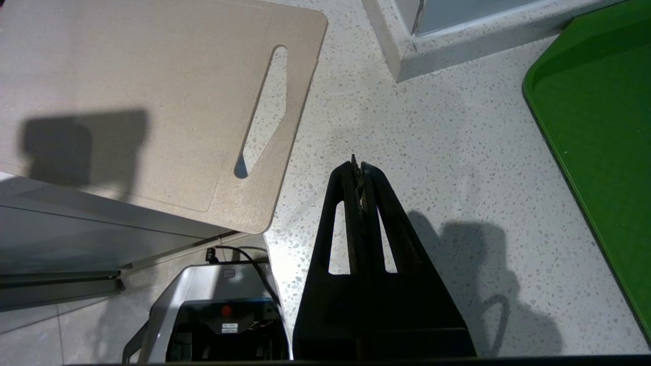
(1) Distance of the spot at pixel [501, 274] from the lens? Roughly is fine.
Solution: The distance between the lens and the spot at pixel [501, 274] is 27 cm.
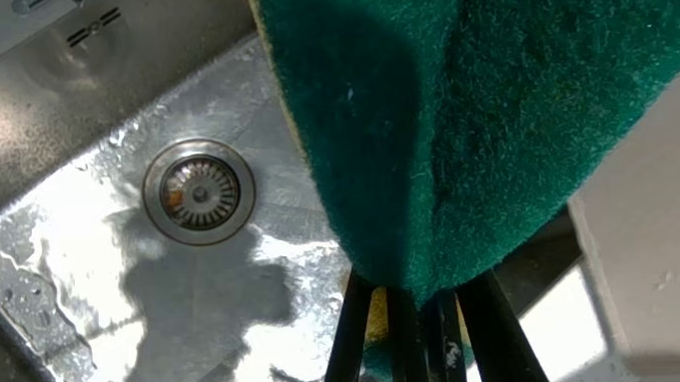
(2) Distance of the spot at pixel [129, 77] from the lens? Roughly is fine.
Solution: The distance between the lens and the spot at pixel [129, 77] is 66 cm.
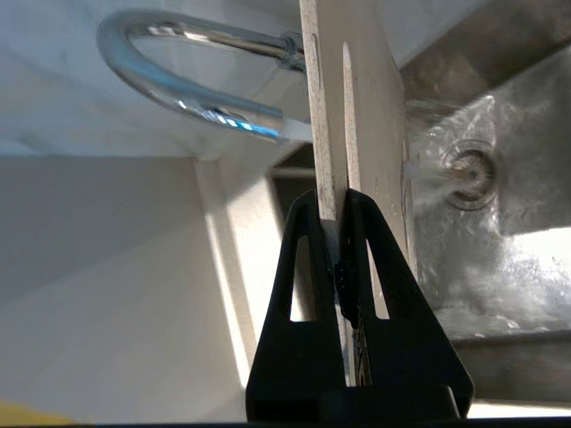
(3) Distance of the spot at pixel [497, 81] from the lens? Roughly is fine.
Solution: The distance between the lens and the spot at pixel [497, 81] is 53 cm.
